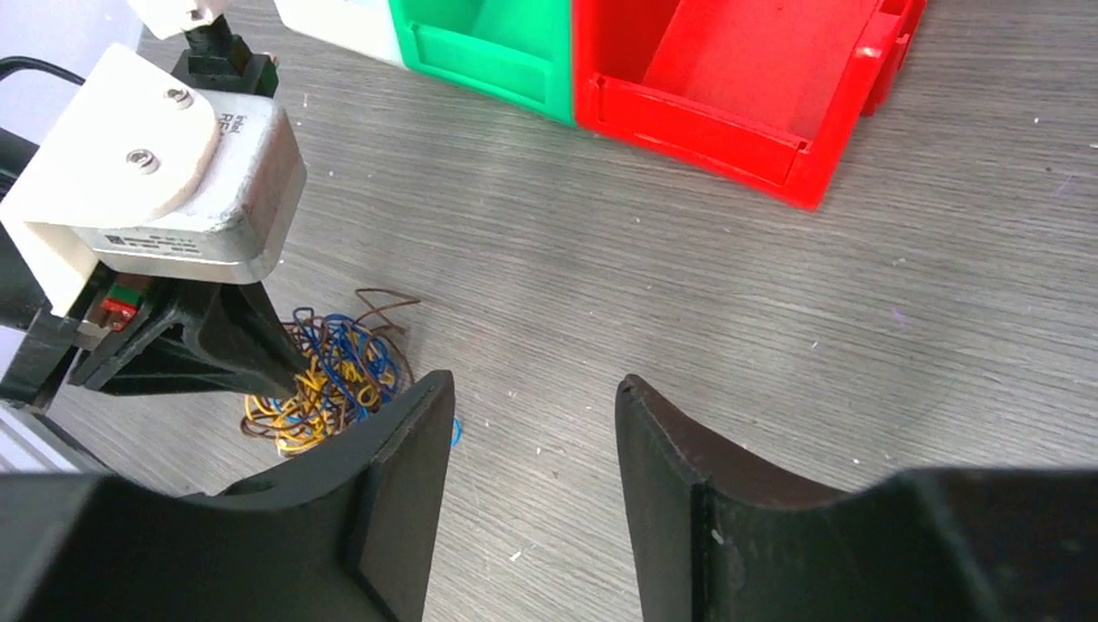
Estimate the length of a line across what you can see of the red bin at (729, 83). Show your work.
Actual size ≈ 12.7 cm
Edges: (576, 104), (879, 104)
Apparent size = 879 − 576 = 303 px
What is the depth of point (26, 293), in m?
0.162
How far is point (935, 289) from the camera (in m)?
0.228
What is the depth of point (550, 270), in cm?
30.6
